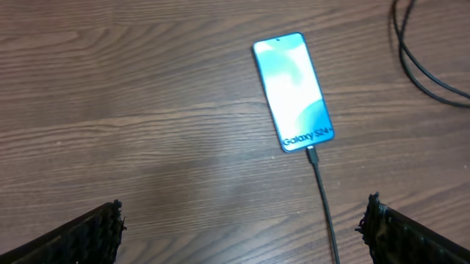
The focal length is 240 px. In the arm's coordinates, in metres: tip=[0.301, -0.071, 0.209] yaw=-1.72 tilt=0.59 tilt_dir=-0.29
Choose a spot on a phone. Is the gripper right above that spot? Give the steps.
Phone: pixel (297, 105)
Where the gripper would land: (217, 179)
Offset right in the picture ≈ 0.105 m
Offset up in the picture ≈ 0.099 m
Picture right, in the arm's axes = (cos(yaw), sin(yaw)) = (cos(-1.72), sin(-1.72)) = (-0.149, -0.989)
Picture up, in the arm's axes = (-sin(yaw), cos(yaw)) = (0.989, -0.149)
Move = offset right · picture right + offset up · picture up = 0.105 · (-0.149, -0.989) + 0.099 · (0.989, -0.149) = (0.082, -0.119) m
Goal = tip + move = (0.301, -0.071) + (0.082, -0.119) = (0.383, -0.190) m
Distance to move = √(0.082² + (-0.119)²) = 0.145 m
Lined up (within 0.02 m)? 0.145 ≥ 0.02, so no
